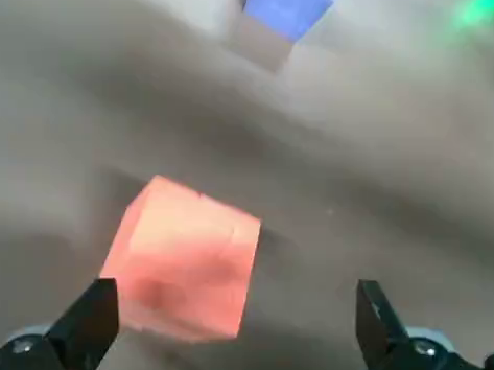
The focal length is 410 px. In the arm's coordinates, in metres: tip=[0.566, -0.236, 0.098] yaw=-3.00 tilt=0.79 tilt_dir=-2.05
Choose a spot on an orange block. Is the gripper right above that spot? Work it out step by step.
Orange block: at (186, 253)
Where the gripper would land: (200, 300)
Gap right in the image ~ -0.009 m
Gap up in the image ~ 0.021 m
Image right, in the arm's axes = (cos(yaw), sin(yaw)) = (cos(-3.00), sin(-3.00)) = (-0.990, -0.141)
Image up, in the arm's axes = (-sin(yaw), cos(yaw)) = (0.141, -0.990)
Move = gap right * image right + gap up * image up = -0.009 * (-0.990, -0.141) + 0.021 * (0.141, -0.990) = (0.012, -0.020) m
New position = tip + move = (0.566, -0.236) + (0.012, -0.020) = (0.578, -0.256) m
Length of the move = sqrt(0.012**2 + (-0.020)**2) = 0.023 m
Lined up (within 0.02 m)? 0.023 >= 0.02, so no
